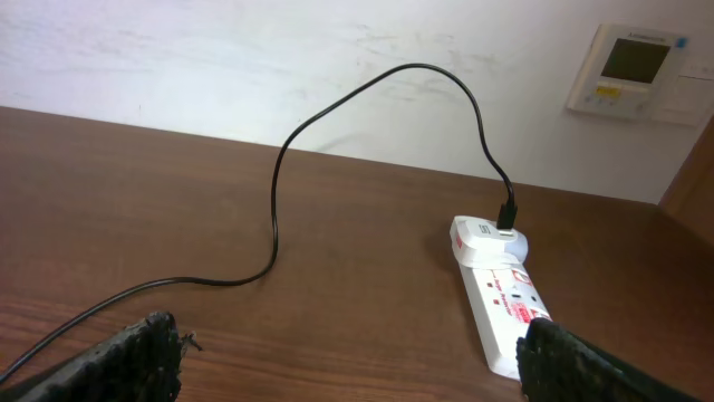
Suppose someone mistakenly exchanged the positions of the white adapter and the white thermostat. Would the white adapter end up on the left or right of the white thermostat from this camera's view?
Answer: right
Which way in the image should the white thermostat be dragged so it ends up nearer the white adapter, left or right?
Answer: left
